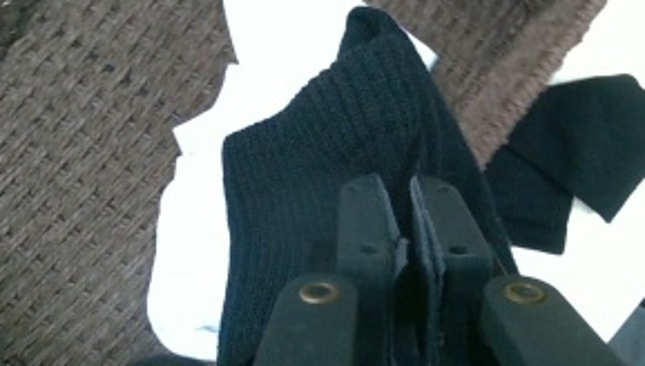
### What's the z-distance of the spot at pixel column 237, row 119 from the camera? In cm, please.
30.1 centimeters

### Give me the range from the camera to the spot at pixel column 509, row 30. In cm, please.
30.3 centimeters

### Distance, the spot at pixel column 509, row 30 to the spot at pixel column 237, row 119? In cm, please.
18.2 centimeters

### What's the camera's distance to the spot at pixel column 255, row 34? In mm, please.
296 millimeters

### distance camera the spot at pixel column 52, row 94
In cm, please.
30.5 centimeters

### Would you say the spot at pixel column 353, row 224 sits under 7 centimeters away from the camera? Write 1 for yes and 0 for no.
0

